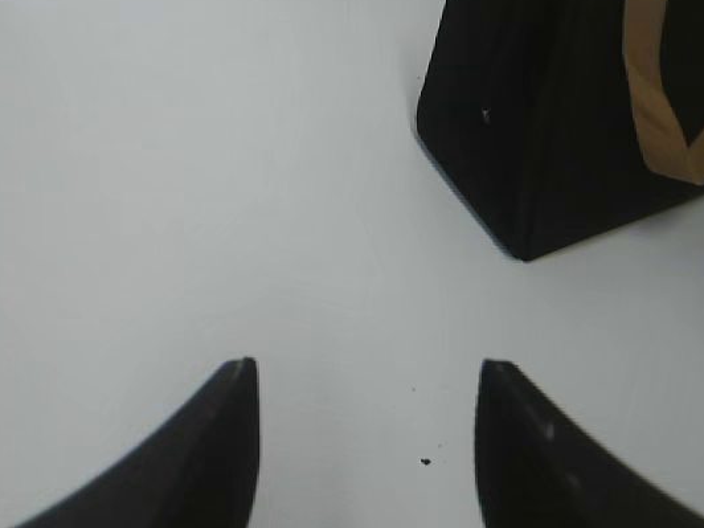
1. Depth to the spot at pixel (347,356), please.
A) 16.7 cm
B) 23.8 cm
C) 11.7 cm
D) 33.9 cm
D
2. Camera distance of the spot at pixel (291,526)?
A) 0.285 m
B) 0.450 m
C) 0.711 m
A
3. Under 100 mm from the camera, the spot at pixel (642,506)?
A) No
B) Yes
B
